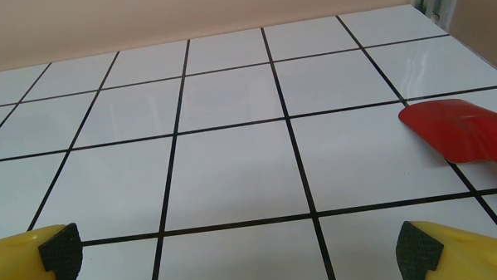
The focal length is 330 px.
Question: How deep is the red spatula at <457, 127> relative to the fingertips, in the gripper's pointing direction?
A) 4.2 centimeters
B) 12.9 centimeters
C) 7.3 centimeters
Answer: B)

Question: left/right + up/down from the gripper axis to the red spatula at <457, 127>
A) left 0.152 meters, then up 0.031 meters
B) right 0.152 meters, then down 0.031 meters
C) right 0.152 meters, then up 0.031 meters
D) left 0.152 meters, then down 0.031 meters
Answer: B)

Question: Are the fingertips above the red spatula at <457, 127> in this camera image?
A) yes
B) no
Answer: B)

